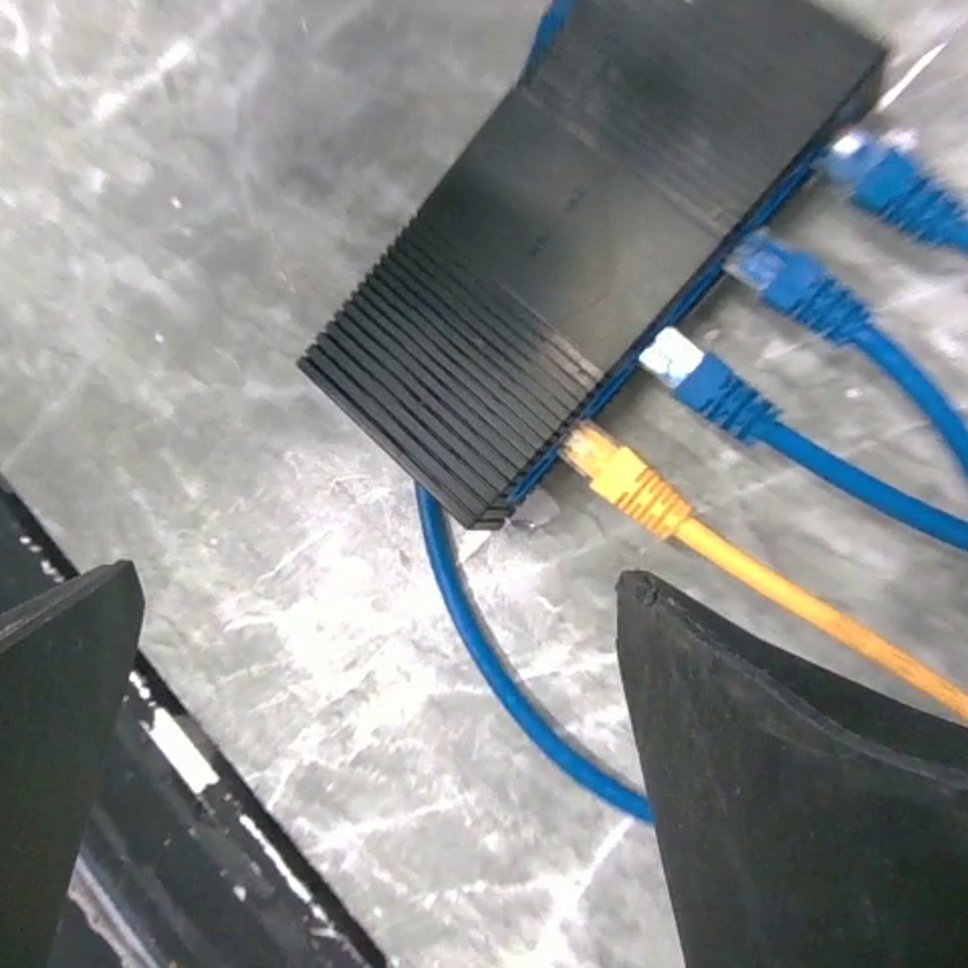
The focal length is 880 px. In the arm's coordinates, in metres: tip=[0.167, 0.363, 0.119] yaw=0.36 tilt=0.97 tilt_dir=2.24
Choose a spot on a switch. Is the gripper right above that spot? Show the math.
Switch: at (581, 245)
Spot straight below the gripper: (531, 561)
Offset right in the image ≈ 0.022 m
Offset up in the image ≈ 0.076 m
Image right, in the arm's axes = (cos(yaw), sin(yaw)) = (cos(0.36), sin(0.36)) = (0.936, 0.352)
Image up, in the arm's axes = (-sin(yaw), cos(yaw)) = (-0.352, 0.936)
Move = offset right × image right + offset up × image up = 0.022 × (0.936, 0.352) + 0.076 × (-0.352, 0.936) = (-0.006, 0.079) m
Goal = tip + move = (0.167, 0.363) + (-0.006, 0.079) = (0.161, 0.442) m
Length of the move = √((-0.006)² + 0.079²) = 0.079 m
Lined up (within 0.02 m)? 0.079 ≥ 0.02, so no
